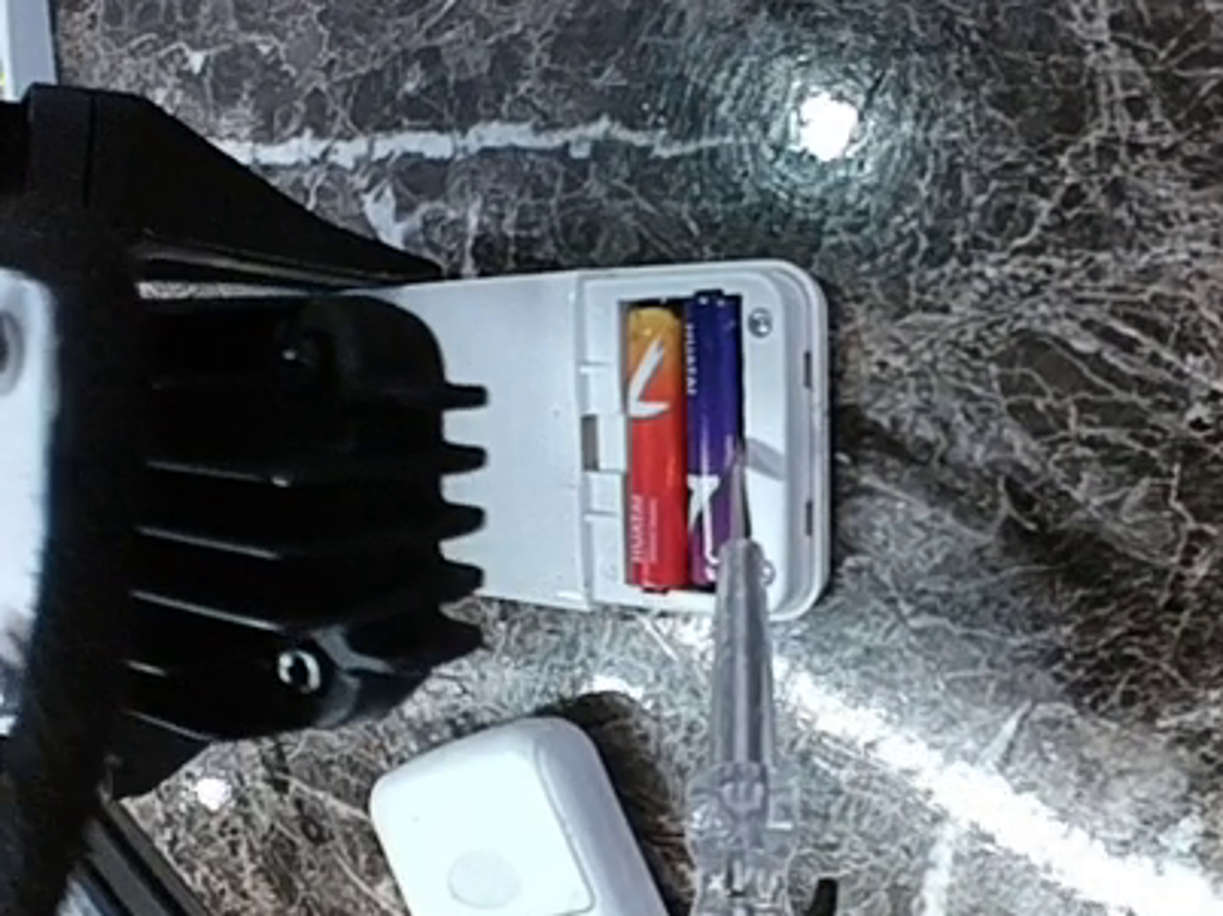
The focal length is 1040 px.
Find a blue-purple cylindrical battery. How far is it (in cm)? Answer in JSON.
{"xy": [710, 314], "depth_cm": 15.2}
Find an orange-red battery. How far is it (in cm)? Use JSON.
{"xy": [655, 339], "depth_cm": 15.7}
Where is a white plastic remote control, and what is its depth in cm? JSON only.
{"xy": [506, 835], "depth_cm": 17.1}
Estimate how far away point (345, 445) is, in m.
0.070
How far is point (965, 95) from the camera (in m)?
0.147
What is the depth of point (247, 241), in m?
0.142
